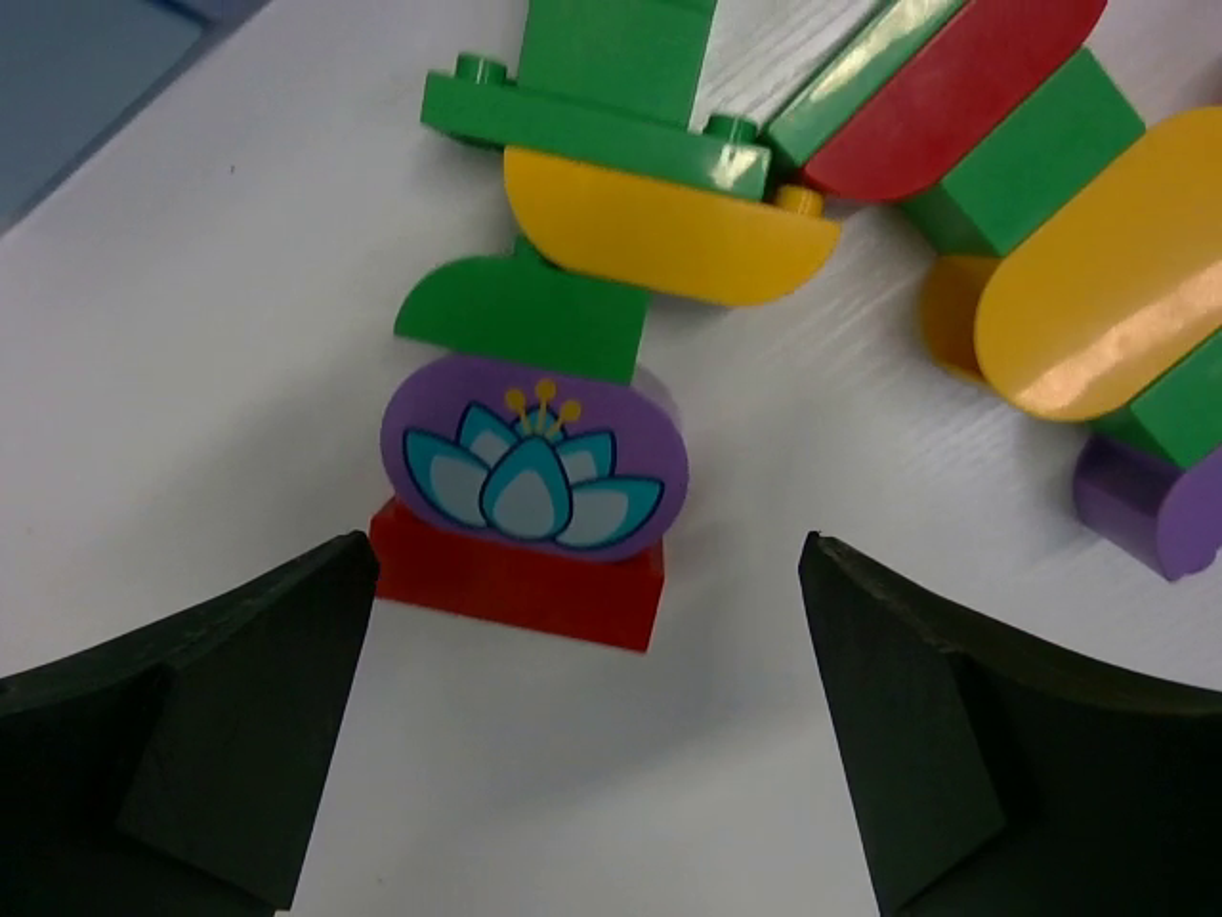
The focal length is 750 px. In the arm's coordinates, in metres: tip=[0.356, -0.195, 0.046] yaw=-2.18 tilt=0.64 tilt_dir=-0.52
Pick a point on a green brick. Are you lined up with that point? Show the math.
Green brick: at (1075, 123)
Where the gripper would land if lowered vertically: (588, 537)
Gap right in the picture: about 0.087 m
Gap up in the picture: about 0.079 m
Picture right, in the arm's axes = (cos(yaw), sin(yaw)) = (cos(-2.18), sin(-2.18)) = (-0.572, -0.820)
Picture up, in the arm's axes = (-sin(yaw), cos(yaw)) = (0.820, -0.572)
Move = gap right * picture right + gap up * picture up = 0.087 * (-0.572, -0.820) + 0.079 * (0.820, -0.572) = (0.015, -0.117) m
Goal = tip + move = (0.356, -0.195) + (0.015, -0.117) = (0.371, -0.312) m
Distance to move = sqrt(0.015^2 + (-0.117)^2) = 0.118 m
Lined up (within 0.02 m)? 0.118 >= 0.02, so no
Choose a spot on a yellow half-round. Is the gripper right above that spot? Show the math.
Yellow half-round: at (608, 224)
Where the gripper would land if lowered vertically: (588, 537)
Gap right in the picture: about 0.005 m
Gap up in the picture: about 0.063 m
Picture right, in the arm's axes = (cos(yaw), sin(yaw)) = (cos(-2.18), sin(-2.18)) = (-0.572, -0.820)
Picture up, in the arm's axes = (-sin(yaw), cos(yaw)) = (0.820, -0.572)
Move = gap right * picture right + gap up * picture up = 0.005 * (-0.572, -0.820) + 0.063 * (0.820, -0.572) = (0.049, -0.040) m
Goal = tip + move = (0.356, -0.195) + (0.049, -0.040) = (0.405, -0.235) m
Distance to move = sqrt(0.049^2 + (-0.040)^2) = 0.063 m
Lined up (within 0.02 m)? 0.063 >= 0.02, so no
